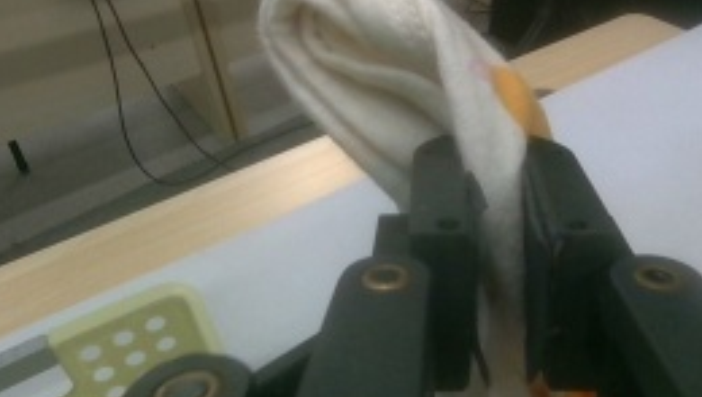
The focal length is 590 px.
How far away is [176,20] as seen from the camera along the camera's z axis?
1.40 m

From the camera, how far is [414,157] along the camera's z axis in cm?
10.1

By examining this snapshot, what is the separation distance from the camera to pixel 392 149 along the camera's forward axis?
0.12 meters

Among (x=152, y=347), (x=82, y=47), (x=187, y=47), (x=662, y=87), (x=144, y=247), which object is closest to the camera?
(x=152, y=347)

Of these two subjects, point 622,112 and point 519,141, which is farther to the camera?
point 622,112

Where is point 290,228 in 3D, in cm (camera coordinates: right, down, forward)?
(-4.3, 2.1, 45.1)

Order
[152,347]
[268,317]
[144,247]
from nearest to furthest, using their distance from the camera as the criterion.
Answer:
[152,347], [268,317], [144,247]

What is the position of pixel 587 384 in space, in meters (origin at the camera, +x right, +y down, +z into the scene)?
(0.033, 0.026, 0.079)

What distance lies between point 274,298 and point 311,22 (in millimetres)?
299

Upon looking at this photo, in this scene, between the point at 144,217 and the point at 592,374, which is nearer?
the point at 592,374

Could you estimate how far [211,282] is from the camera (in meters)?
0.42

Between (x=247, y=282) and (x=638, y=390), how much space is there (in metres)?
0.37

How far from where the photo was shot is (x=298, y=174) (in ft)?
1.74

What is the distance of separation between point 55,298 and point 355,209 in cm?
22.1

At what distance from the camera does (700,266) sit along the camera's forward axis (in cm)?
36.9

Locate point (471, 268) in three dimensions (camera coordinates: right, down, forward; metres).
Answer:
(0.016, 0.009, 0.079)

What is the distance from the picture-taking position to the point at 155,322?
0.31 m

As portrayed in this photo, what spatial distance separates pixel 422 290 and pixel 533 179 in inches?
1.25

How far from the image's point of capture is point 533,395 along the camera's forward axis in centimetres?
9.3

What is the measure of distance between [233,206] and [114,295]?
0.381 feet

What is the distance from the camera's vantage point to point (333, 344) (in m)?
0.06

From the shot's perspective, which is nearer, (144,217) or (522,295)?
(522,295)

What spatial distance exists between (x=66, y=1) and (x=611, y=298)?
1.39 m
